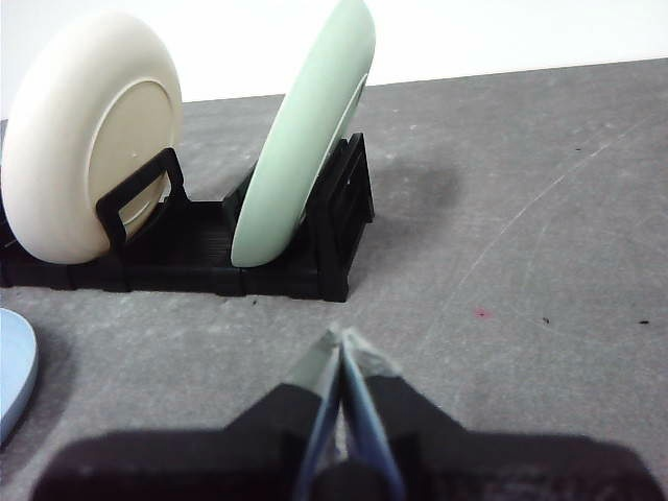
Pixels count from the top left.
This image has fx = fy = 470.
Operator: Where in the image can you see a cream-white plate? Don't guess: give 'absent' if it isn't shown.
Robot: (x=90, y=136)
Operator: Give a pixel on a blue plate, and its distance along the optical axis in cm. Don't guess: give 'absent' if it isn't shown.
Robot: (x=12, y=371), 30.7 cm
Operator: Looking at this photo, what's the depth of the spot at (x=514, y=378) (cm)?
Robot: 25.7
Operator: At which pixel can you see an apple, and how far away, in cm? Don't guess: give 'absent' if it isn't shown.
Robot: absent
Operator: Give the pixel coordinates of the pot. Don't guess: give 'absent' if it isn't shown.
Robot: absent
